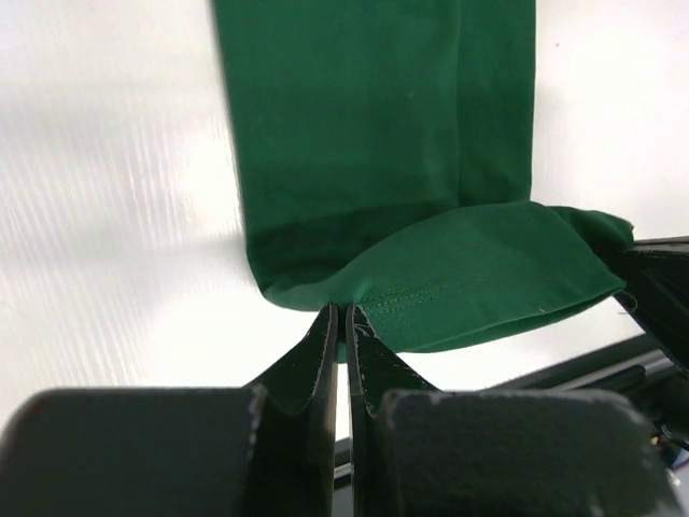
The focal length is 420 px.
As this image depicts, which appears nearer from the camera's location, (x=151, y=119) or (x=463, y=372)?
(x=151, y=119)

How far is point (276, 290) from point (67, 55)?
0.154 m

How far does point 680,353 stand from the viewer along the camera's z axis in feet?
0.678

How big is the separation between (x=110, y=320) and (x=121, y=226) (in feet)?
0.172

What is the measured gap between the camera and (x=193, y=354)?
0.819ft

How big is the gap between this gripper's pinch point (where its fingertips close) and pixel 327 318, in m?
0.024

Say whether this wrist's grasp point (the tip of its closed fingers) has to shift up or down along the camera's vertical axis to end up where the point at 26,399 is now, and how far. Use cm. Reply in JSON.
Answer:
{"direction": "down", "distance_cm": 5.0}

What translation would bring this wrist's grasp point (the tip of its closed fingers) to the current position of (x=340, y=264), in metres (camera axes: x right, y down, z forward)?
(-0.002, -0.022, 0.106)

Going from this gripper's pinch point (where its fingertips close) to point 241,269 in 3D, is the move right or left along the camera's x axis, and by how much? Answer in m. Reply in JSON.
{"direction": "left", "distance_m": 0.061}

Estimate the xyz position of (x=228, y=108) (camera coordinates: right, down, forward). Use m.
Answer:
(-0.064, -0.090, 0.224)

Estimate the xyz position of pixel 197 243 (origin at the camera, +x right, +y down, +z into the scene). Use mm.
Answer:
(-84, -17, 236)

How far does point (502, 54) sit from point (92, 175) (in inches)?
10.13

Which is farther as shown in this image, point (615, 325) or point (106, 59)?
point (615, 325)

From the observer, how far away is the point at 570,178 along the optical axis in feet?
1.057

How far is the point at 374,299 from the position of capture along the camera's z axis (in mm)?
159

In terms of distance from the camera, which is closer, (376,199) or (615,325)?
(376,199)

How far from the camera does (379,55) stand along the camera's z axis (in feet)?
0.770

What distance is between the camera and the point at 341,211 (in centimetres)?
25.4

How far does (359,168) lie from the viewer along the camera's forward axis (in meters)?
0.250

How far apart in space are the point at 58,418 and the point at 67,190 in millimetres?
220

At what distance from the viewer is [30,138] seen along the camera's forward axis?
7.78 inches

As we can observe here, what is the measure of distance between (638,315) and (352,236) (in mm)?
164

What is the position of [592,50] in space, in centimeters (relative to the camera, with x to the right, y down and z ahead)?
(18.1, -16.5, 30.0)

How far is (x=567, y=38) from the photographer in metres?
0.289

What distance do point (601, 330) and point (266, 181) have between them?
333mm

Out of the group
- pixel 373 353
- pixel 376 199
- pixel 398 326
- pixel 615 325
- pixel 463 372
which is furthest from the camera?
pixel 615 325

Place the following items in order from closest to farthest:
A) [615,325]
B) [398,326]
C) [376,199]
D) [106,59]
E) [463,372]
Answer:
[398,326] → [106,59] → [376,199] → [463,372] → [615,325]
